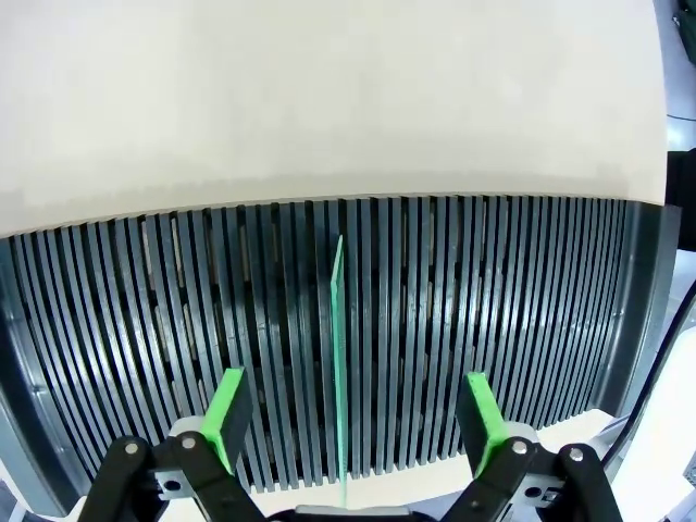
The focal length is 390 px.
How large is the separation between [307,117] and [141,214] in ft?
0.31

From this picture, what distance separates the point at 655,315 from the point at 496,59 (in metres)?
0.22

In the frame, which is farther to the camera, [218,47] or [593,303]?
[593,303]

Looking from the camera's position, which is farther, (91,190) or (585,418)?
(585,418)

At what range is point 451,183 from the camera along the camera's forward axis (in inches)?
8.49

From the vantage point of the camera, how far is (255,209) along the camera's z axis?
174mm

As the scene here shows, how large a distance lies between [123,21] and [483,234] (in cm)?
23.0

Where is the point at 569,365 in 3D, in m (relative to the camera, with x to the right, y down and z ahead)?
(0.164, 0.070, 0.249)

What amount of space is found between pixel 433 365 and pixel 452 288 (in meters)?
0.05

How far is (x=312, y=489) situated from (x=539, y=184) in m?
0.26

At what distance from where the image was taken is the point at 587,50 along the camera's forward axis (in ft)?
0.69

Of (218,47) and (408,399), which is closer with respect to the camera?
(218,47)

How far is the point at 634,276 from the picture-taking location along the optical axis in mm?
237

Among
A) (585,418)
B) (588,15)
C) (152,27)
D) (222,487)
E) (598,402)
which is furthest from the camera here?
(585,418)

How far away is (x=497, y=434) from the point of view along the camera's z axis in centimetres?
9.8

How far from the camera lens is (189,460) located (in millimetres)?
86

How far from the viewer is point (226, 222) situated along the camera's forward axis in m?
0.17

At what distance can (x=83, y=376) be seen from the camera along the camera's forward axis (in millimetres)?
172

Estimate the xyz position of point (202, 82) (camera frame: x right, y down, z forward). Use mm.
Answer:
(-73, -96, 171)

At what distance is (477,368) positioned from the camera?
8.95 inches

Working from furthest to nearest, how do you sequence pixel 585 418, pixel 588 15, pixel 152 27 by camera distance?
pixel 585 418 → pixel 588 15 → pixel 152 27

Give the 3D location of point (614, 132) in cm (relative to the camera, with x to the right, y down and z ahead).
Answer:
(20.4, -10.6, 23.4)

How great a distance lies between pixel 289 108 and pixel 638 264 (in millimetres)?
263
